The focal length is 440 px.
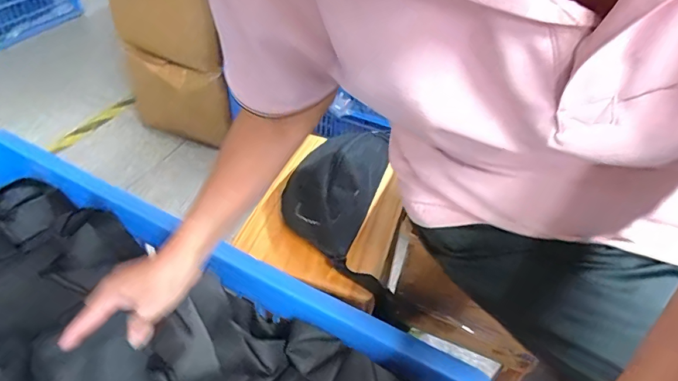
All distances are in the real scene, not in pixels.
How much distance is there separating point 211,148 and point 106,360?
965 mm

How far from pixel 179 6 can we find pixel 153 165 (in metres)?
0.477

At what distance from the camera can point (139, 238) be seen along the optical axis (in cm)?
65.2

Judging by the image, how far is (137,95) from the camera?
1.501 metres

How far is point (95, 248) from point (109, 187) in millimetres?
111

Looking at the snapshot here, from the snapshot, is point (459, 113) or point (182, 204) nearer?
point (459, 113)

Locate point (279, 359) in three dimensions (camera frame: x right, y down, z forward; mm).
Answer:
(-71, 201, 525)

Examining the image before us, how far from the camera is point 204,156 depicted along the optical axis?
4.396ft

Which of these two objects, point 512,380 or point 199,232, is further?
point 512,380

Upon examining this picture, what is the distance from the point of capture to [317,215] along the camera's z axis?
2.151 feet

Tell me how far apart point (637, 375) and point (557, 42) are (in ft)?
0.579

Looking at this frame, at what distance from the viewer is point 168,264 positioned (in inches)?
17.72

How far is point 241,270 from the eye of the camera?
552 mm

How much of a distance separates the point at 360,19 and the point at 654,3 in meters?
0.131

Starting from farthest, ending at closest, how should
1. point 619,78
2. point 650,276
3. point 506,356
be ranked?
point 506,356 → point 650,276 → point 619,78

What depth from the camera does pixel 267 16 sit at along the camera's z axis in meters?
0.260

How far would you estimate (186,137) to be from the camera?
1.453 meters

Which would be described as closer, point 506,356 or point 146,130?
point 506,356

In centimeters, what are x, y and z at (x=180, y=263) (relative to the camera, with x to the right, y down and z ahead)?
(-16.1, 7.5, 45.0)

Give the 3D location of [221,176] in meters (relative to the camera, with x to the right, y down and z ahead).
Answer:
(-0.125, -0.015, 0.468)

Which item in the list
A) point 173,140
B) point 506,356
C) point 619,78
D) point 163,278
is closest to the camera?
point 619,78

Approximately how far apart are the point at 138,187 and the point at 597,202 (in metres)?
1.218

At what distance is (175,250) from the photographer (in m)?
0.455
